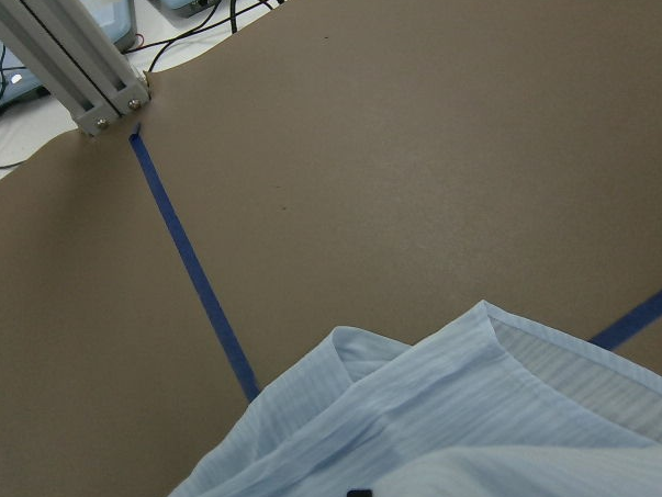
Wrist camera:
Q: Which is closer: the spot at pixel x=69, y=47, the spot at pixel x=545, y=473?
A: The spot at pixel x=545, y=473.
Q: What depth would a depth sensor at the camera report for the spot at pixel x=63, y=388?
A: 13.0 inches.
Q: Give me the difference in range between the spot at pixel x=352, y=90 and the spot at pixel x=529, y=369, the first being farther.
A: 5.7 inches.
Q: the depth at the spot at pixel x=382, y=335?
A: 11.3 inches.
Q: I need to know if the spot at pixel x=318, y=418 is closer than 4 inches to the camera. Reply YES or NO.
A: NO.
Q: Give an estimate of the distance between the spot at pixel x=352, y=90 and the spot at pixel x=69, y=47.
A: 8.7 inches.
